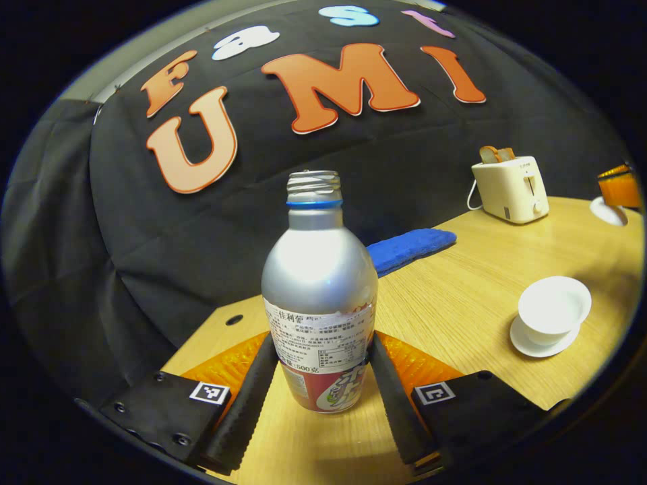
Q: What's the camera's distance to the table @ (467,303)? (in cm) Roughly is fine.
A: 22 centimeters
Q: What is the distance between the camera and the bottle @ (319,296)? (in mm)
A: 78 millimeters
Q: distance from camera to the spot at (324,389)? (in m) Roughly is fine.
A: 0.09 meters
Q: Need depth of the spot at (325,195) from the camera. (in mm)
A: 84 millimeters
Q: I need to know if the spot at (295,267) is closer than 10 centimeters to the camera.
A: yes
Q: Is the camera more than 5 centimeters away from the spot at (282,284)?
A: yes
